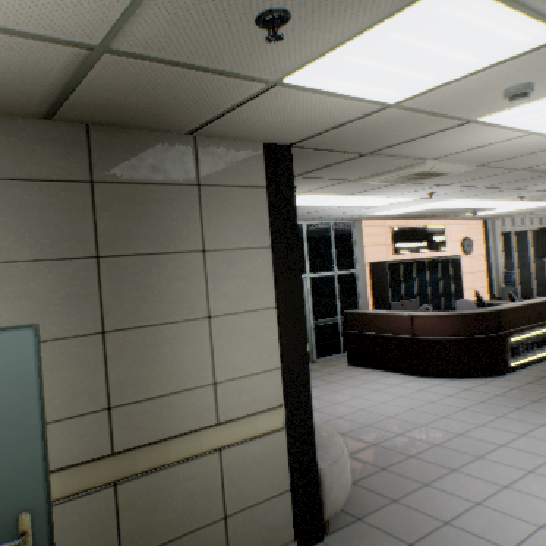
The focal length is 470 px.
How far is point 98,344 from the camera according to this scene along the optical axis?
286 centimetres

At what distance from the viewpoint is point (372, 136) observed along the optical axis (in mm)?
4016

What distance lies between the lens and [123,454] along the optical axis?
2.90m

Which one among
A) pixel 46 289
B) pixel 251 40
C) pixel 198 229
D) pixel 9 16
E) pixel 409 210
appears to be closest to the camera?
pixel 9 16

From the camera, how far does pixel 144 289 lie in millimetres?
3079

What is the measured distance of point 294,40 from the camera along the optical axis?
2.12m

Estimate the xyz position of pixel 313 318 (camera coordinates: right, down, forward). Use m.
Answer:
(0.85, 1.04, 11.22)

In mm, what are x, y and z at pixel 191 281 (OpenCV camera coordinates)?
(-611, 60, 3324)

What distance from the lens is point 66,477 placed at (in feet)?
8.71

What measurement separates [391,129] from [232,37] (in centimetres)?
215

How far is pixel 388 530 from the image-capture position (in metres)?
4.20

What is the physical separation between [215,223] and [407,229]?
429 inches

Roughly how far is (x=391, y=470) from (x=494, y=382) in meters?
4.28

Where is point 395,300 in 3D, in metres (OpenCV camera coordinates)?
(2.91, 0.67, 12.28)

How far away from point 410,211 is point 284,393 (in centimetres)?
826

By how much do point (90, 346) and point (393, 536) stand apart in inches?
118

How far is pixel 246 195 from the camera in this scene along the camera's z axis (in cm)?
369

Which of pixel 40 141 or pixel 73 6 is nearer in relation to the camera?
pixel 73 6

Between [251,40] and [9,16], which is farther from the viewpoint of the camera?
[251,40]

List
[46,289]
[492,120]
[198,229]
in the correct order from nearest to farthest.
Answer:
1. [46,289]
2. [198,229]
3. [492,120]

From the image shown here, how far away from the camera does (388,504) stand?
183 inches

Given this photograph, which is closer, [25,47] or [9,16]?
[9,16]

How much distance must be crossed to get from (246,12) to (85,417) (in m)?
2.40
